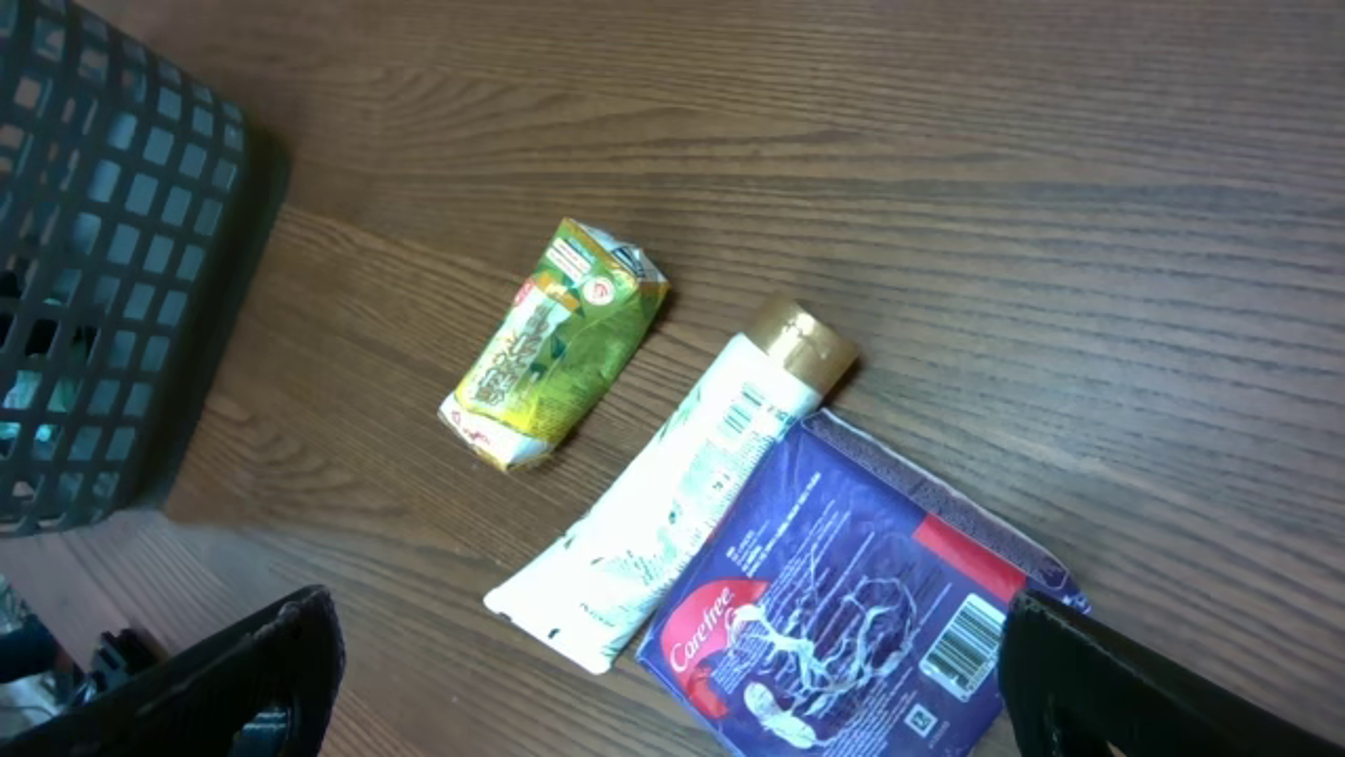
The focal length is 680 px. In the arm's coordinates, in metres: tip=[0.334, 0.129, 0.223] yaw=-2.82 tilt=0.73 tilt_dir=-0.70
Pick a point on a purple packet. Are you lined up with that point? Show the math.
Purple packet: pixel (820, 644)
Spot straight below the gripper: (868, 547)
Gap right in the picture ~ -0.018 m
Gap up in the picture ~ -0.035 m
Picture right, in the arm's axes = (cos(yaw), sin(yaw)) = (cos(-2.82), sin(-2.82)) = (-0.949, -0.316)
Picture up, in the arm's axes = (-sin(yaw), cos(yaw)) = (0.316, -0.949)
Move = gap right * picture right + gap up * picture up = -0.018 * (-0.949, -0.316) + (-0.035) * (0.316, -0.949) = (0.006, 0.039) m
Goal = tip + move = (0.334, 0.129) + (0.006, 0.039) = (0.340, 0.168) m
Length of the move = sqrt(0.006**2 + 0.039**2) = 0.039 m
Lined up (within 0.02 m)? 0.039 >= 0.02, so no
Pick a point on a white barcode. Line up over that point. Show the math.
White barcode: pixel (959, 659)
Spot straight below the gripper: (868, 547)
Gap right in the picture ~ 0.029 m
Gap up in the picture ~ -0.036 m
Picture right, in the arm's axes = (cos(yaw), sin(yaw)) = (cos(-2.82), sin(-2.82)) = (-0.949, -0.316)
Picture up, in the arm's axes = (-sin(yaw), cos(yaw)) = (0.316, -0.949)
Move = gap right * picture right + gap up * picture up = 0.029 * (-0.949, -0.316) + (-0.036) * (0.316, -0.949) = (-0.039, 0.025) m
Goal = tip + move = (0.334, 0.129) + (-0.039, 0.025) = (0.295, 0.154) m
Length of the move = sqrt((-0.039)**2 + 0.025**2) = 0.046 m
Lined up before moving (within 0.02 m)? 0.046 >= 0.02, so no
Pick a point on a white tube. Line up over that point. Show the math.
White tube: pixel (581, 598)
Spot straight below the gripper: (868, 547)
Gap right in the picture ~ -0.134 m
Gap up in the picture ~ -0.028 m
Picture right, in the arm's axes = (cos(yaw), sin(yaw)) = (cos(-2.82), sin(-2.82)) = (-0.949, -0.316)
Picture up, in the arm's axes = (-sin(yaw), cos(yaw)) = (0.316, -0.949)
Move = gap right * picture right + gap up * picture up = -0.134 * (-0.949, -0.316) + (-0.028) * (0.316, -0.949) = (0.118, 0.069) m
Goal = tip + move = (0.334, 0.129) + (0.118, 0.069) = (0.452, 0.198) m
Length of the move = sqrt(0.118**2 + 0.069**2) = 0.137 m
Lined up before moving (within 0.02 m)? 0.137 >= 0.02, so no
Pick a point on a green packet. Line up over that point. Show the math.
Green packet: pixel (562, 345)
Spot straight below the gripper: (868, 547)
Gap right in the picture ~ -0.154 m
Gap up in the picture ~ 0.095 m
Picture right, in the arm's axes = (cos(yaw), sin(yaw)) = (cos(-2.82), sin(-2.82)) = (-0.949, -0.316)
Picture up, in the arm's axes = (-sin(yaw), cos(yaw)) = (0.316, -0.949)
Move = gap right * picture right + gap up * picture up = -0.154 * (-0.949, -0.316) + 0.095 * (0.316, -0.949) = (0.176, -0.041) m
Goal = tip + move = (0.334, 0.129) + (0.176, -0.041) = (0.510, 0.088) m
Length of the move = sqrt(0.176**2 + (-0.041)**2) = 0.181 m
Lined up before moving (within 0.02 m)? 0.181 >= 0.02, so no
